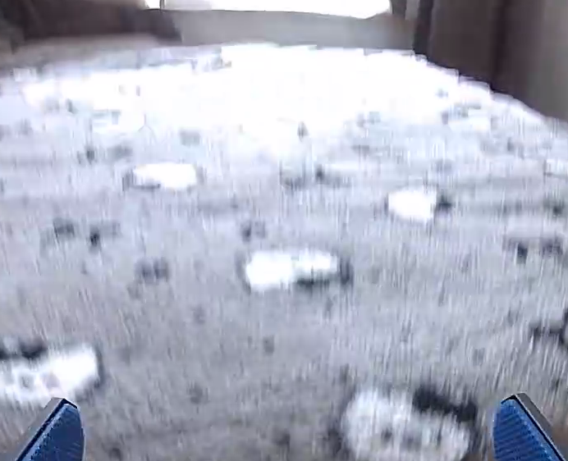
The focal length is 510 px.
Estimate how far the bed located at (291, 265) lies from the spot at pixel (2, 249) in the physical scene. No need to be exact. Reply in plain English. distance from the spot at pixel (2, 249) to the bed located at (291, 265) is roughly 289 mm
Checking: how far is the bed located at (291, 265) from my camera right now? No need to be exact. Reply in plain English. The camera sees the bed located at (291, 265) at a depth of 452 mm.
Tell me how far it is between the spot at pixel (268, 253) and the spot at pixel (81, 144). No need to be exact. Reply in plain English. A string stretched from the spot at pixel (268, 253) to the spot at pixel (81, 144) would measure 405 mm.
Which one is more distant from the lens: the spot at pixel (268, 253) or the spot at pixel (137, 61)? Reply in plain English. Of the spot at pixel (268, 253) and the spot at pixel (137, 61), the one with the larger depth is the spot at pixel (137, 61).
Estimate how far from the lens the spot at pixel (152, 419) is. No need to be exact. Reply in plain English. The spot at pixel (152, 419) has a depth from the camera of 289 mm.
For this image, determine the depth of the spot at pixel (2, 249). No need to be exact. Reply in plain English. The spot at pixel (2, 249) has a depth from the camera of 450 mm.
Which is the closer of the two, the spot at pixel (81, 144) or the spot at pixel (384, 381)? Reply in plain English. Comparing the spot at pixel (81, 144) and the spot at pixel (384, 381), the smaller distance from the camera belongs to the spot at pixel (384, 381).
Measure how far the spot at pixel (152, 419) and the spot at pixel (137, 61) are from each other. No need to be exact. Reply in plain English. A straight line from the spot at pixel (152, 419) to the spot at pixel (137, 61) would be 1149 mm long.
